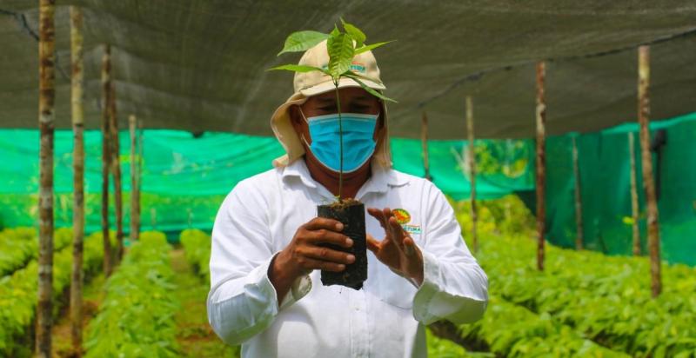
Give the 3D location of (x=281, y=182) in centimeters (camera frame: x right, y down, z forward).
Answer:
(-20, 1, 192)

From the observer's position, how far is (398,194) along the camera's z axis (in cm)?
194

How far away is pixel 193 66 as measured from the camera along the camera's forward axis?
6.62 m

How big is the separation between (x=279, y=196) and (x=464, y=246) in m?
0.56

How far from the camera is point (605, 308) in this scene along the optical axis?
20.0 feet

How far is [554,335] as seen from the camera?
5074mm

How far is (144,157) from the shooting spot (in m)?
14.2

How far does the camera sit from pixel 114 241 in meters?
14.5

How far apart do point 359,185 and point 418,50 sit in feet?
11.8

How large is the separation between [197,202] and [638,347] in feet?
41.5

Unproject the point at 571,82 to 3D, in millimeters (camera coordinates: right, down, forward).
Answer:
(2740, -1180, 7922)

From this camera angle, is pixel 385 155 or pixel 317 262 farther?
pixel 385 155

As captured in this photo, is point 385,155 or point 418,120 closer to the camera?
point 385,155

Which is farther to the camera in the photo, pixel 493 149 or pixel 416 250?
pixel 493 149

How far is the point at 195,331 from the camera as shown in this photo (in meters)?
6.88

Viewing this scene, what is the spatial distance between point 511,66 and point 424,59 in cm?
161

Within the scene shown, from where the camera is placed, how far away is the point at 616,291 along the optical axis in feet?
22.5

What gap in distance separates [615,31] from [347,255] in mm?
4155

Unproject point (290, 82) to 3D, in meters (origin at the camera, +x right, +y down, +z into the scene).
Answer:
(-0.64, -1.07, 7.09)

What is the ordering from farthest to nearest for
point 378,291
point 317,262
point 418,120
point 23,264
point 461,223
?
1. point 461,223
2. point 418,120
3. point 23,264
4. point 378,291
5. point 317,262

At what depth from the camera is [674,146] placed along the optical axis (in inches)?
438

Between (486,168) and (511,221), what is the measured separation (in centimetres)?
240

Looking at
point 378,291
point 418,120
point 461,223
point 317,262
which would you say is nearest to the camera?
point 317,262
